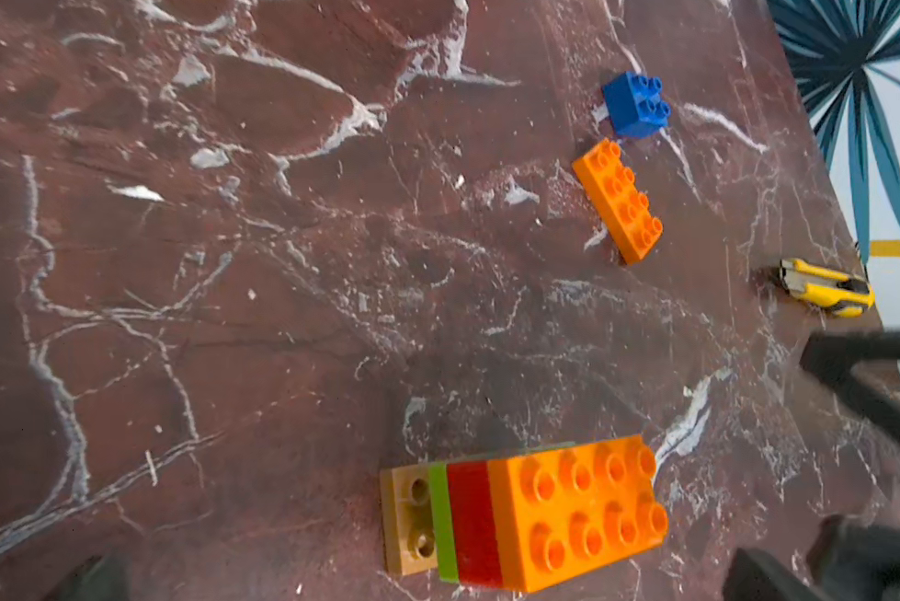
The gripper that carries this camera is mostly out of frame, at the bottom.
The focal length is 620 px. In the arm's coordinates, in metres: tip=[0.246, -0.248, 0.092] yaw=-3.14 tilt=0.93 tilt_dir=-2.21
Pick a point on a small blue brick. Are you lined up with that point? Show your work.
Small blue brick: pixel (632, 95)
Going straight down, the gripper lands at: (219, 499)
Offset right in the picture ≈ 0.182 m
Offset up in the picture ≈ 0.151 m
Picture right, in the arm's axes = (cos(yaw), sin(yaw)) = (cos(-3.14), sin(-3.14)) = (-1.000, -0.002)
Picture up, in the arm's axes = (-sin(yaw), cos(yaw)) = (0.002, -1.000)
Move = offset right × picture right + offset up × picture up = 0.182 × (-1.000, -0.002) + 0.151 × (0.002, -1.000) = (-0.182, -0.151) m
Goal = tip + move = (0.246, -0.248) + (-0.182, -0.151) = (0.064, -0.399) m
Distance to move = √((-0.182)² + (-0.151)²) = 0.236 m
Lined up (within 0.02 m)? 0.236 ≥ 0.02, so no
